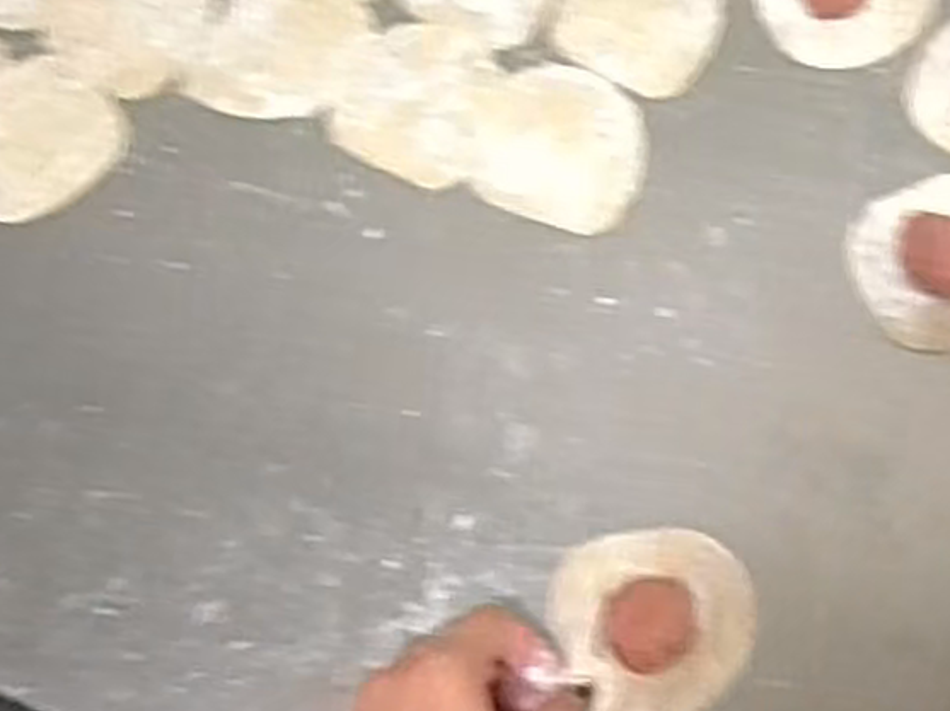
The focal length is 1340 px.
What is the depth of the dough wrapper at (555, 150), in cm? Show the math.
Edge pixels: (466, 153), (647, 152)
Physical span ≈ 8.2 cm
Span in pixels = √((647 - 466)² + (153 - 152)²) = 181 px
Depth = focal length × physical span / span in pixels = 1340 × 8.2 / 181 = 60.7 cm
